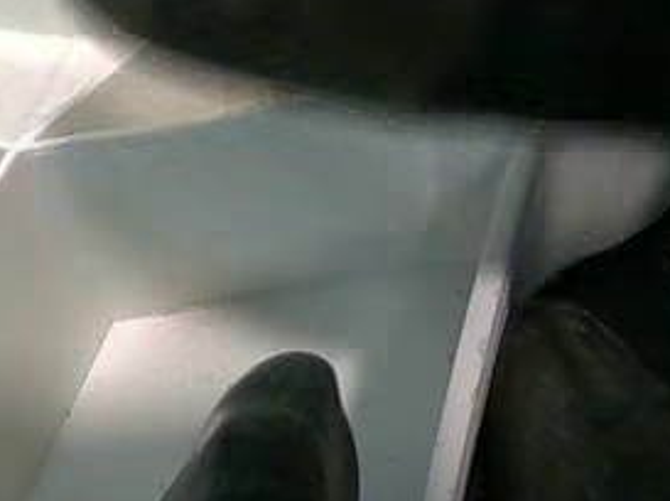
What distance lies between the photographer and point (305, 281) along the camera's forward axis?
0.133m

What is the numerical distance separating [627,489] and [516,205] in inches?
1.58

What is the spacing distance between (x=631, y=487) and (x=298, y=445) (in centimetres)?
2.4

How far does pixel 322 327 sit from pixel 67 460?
3.7 cm

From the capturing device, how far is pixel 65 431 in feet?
0.421

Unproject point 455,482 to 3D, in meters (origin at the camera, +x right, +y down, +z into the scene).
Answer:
(0.010, 0.020, 0.085)

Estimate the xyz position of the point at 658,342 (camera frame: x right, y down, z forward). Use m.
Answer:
(0.038, 0.011, 0.116)

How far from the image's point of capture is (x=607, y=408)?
0.249 ft

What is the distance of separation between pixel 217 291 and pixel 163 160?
0.023m

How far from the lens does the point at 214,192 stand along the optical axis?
0.405 feet

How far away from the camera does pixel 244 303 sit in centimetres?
13.4

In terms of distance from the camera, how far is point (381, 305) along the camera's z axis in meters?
0.129

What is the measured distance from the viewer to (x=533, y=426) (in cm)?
8.2

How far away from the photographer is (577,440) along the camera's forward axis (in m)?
0.074

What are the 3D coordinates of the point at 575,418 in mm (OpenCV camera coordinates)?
(18, 13, 76)

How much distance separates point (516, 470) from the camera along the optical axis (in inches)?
3.30

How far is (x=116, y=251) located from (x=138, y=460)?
0.027m
